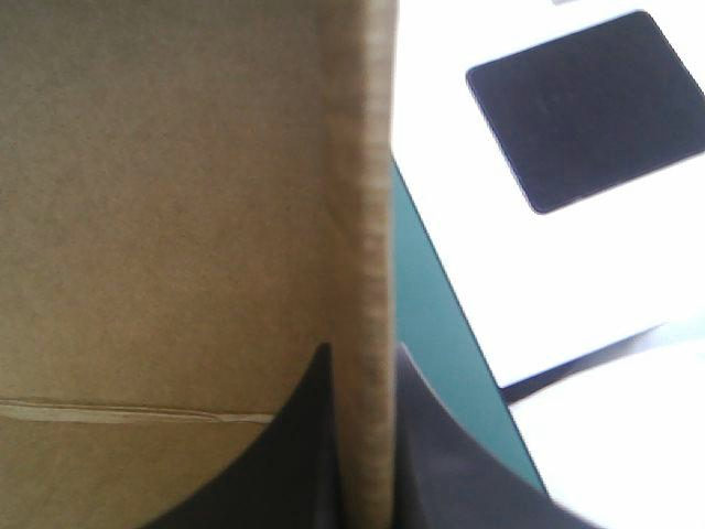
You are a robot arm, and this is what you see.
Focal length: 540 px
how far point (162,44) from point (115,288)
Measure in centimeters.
7.8
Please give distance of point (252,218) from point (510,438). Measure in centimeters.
26.7
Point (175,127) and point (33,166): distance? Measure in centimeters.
4.7
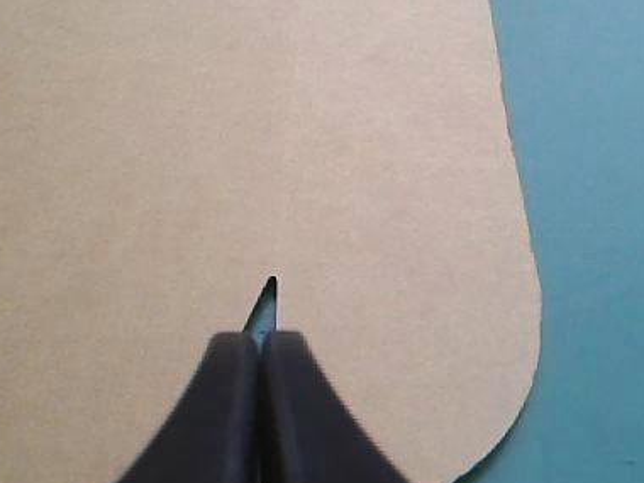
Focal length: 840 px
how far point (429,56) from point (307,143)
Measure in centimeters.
8.3
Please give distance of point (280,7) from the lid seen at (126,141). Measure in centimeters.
11.7
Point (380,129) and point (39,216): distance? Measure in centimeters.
14.6
